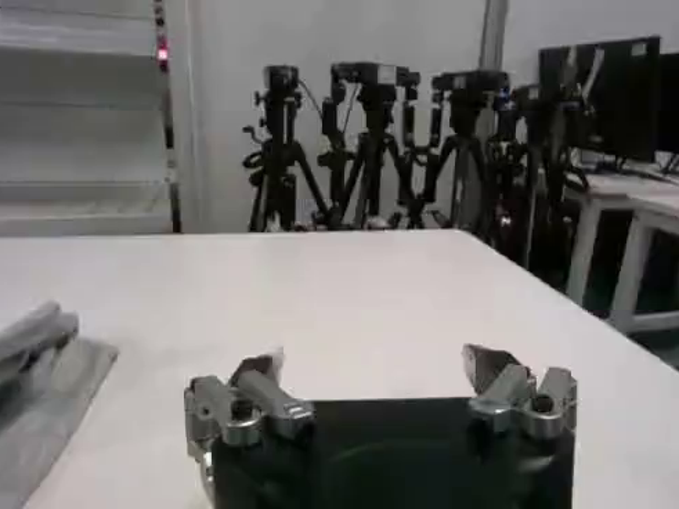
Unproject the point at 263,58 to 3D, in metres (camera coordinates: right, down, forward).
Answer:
(-0.246, -0.639, 1.523)

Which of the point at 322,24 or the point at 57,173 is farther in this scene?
the point at 322,24

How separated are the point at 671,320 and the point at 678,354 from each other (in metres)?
0.12

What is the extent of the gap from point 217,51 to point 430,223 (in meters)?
0.87

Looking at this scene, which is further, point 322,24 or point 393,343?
point 322,24

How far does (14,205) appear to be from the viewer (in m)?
1.09

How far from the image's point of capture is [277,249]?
644mm

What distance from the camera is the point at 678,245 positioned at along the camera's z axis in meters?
2.00

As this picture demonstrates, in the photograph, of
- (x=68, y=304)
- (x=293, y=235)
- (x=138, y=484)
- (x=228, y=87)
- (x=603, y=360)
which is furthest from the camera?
(x=228, y=87)

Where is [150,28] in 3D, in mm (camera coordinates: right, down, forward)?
(-513, -614, 1281)

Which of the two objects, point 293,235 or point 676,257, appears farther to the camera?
point 676,257

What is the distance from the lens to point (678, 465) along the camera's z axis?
25.9cm

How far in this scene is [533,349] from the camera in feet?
1.28

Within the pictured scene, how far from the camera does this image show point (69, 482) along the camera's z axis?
9.96 inches

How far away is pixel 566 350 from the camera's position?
0.39 meters

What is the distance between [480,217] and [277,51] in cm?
86.2

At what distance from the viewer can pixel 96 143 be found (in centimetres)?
130.3

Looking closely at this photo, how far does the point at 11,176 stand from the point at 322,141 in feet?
3.00

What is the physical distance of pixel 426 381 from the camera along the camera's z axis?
346mm

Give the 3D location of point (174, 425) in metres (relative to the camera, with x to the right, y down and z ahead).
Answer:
(-0.105, 0.110, 0.297)

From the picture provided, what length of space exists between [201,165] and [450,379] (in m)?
1.37

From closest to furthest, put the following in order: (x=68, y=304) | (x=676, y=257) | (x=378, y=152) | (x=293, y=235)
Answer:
(x=68, y=304)
(x=293, y=235)
(x=378, y=152)
(x=676, y=257)

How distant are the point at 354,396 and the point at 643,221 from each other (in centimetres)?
111.1
